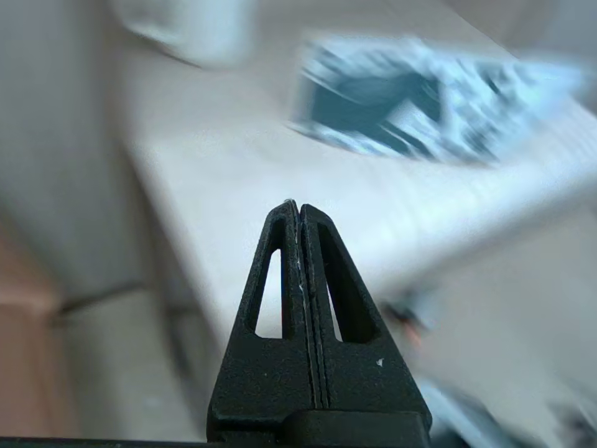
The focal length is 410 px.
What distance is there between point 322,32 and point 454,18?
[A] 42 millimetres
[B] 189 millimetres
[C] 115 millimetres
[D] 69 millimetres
[B] 189 millimetres
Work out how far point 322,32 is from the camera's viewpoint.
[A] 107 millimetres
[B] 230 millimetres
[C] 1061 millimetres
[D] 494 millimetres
[D] 494 millimetres
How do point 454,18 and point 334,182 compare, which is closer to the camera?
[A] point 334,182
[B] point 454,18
[A] point 334,182
